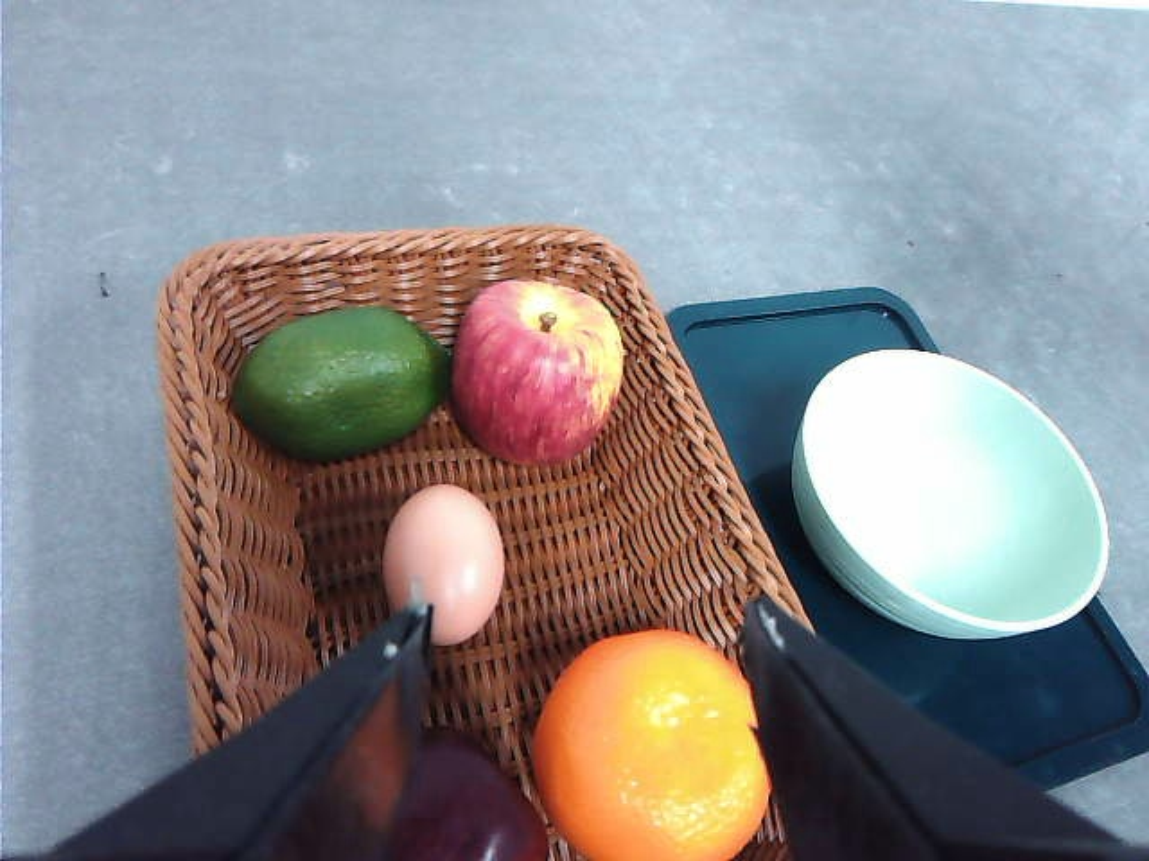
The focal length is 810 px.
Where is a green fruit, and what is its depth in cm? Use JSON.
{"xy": [342, 381], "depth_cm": 30.9}
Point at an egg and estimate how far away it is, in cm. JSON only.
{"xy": [444, 546], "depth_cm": 29.0}
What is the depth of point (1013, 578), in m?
0.363
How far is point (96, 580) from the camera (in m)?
0.306
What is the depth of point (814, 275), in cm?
49.9
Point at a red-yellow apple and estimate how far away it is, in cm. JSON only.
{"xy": [535, 375], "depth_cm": 31.1}
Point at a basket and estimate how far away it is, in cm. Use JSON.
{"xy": [632, 537], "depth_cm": 35.0}
